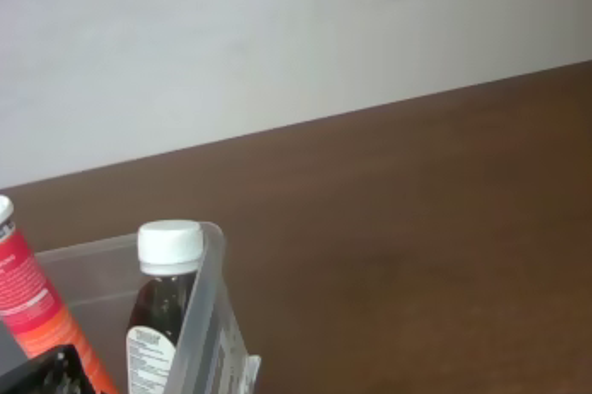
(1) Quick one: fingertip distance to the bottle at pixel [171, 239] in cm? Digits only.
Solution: 18.7
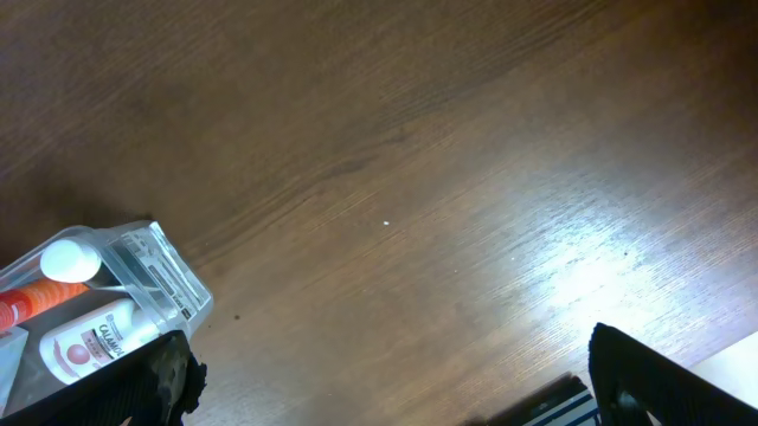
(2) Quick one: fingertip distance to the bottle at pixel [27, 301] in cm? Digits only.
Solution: 34.7
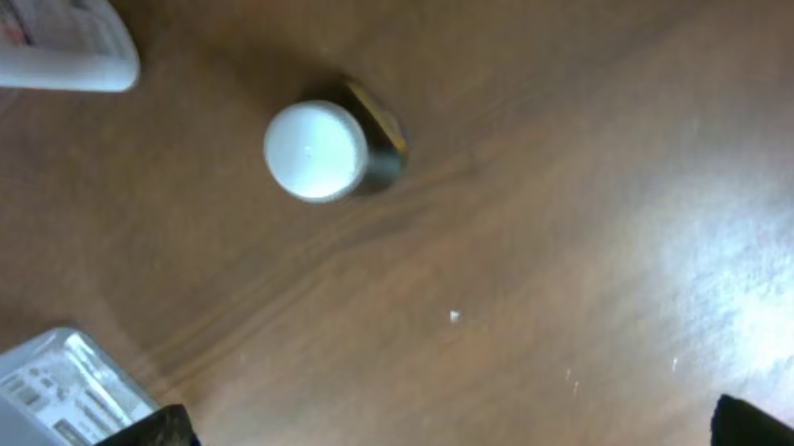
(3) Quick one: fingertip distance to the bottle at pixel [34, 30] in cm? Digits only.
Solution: 21.8
